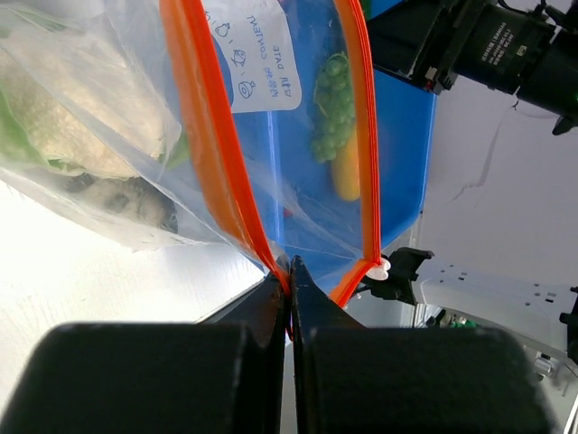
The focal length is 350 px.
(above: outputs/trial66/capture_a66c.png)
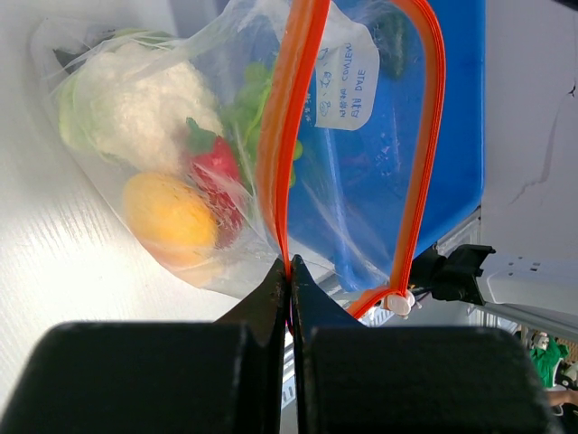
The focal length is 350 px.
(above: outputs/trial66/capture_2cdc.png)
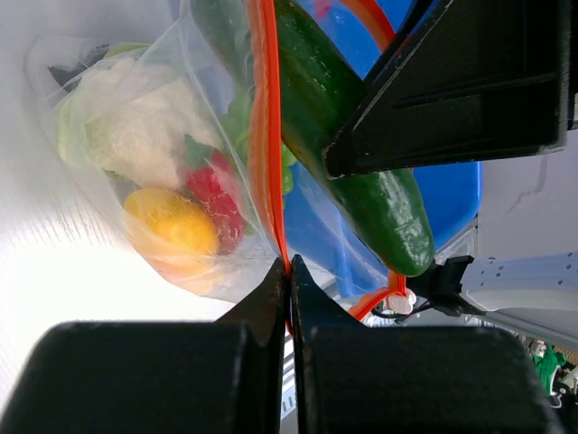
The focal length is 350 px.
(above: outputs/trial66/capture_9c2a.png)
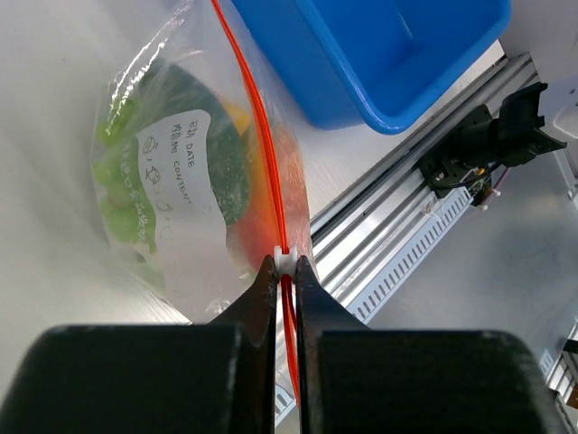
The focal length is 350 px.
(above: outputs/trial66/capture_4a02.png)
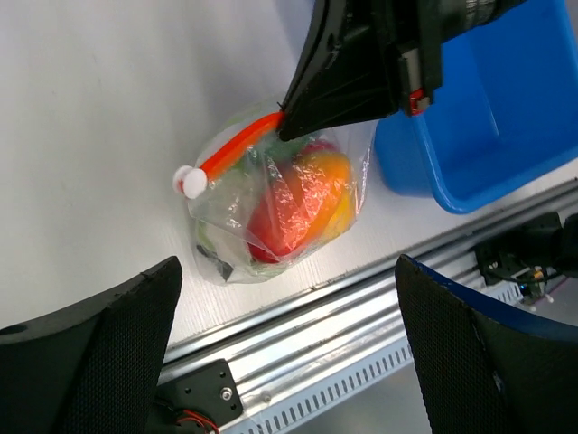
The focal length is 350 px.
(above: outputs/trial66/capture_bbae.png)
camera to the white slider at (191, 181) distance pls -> Approximately 7.6 inches.
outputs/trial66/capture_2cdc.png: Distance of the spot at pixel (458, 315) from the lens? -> The depth is 32.7 inches.
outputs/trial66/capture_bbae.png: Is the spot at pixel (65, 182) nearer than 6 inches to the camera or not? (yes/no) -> no
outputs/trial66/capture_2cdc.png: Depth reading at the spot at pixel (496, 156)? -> Somewhere near 29.5 inches.
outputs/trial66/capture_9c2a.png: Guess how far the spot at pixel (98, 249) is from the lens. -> I'd say 11.8 inches.
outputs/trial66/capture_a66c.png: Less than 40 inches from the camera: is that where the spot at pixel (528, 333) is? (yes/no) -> yes
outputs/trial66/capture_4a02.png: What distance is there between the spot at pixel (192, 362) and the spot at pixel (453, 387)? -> approx 0.9 inches
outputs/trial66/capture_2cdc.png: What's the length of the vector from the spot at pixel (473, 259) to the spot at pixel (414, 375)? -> Roughly 22.5 inches.
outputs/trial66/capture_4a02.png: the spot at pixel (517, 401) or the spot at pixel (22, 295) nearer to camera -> The spot at pixel (517, 401), it seems.
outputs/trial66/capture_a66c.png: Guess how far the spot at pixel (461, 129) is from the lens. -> 28.1 inches from the camera.
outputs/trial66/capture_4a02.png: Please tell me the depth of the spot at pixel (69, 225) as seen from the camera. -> Close to 11.8 inches.
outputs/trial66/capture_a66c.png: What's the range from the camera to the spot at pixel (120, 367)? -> It's roughly 1.2 inches from the lens.
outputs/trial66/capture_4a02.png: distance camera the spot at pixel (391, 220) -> Maybe 19.3 inches.
